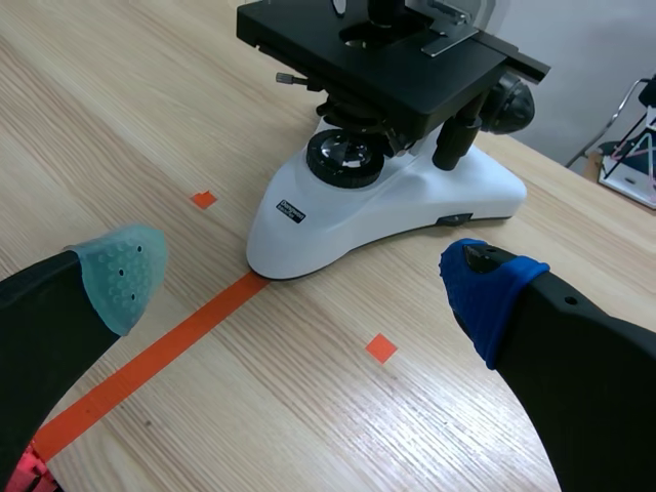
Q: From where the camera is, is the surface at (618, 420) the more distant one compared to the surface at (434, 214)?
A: No.
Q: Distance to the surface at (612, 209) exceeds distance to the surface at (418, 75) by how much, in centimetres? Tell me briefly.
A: Approximately 27.9 cm.
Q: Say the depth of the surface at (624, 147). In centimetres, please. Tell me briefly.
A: The camera is 118.2 cm from the surface at (624, 147).
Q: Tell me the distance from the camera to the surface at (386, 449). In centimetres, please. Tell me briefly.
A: The depth is 27.3 cm.
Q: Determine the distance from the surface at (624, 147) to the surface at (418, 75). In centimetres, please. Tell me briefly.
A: Estimated: 127.6 cm.
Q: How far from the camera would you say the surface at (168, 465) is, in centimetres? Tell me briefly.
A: Roughly 24.3 cm.
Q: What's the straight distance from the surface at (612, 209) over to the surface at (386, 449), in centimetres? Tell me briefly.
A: 43.3 cm
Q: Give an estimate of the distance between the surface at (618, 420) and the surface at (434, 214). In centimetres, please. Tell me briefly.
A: I'd say 33.0 cm.
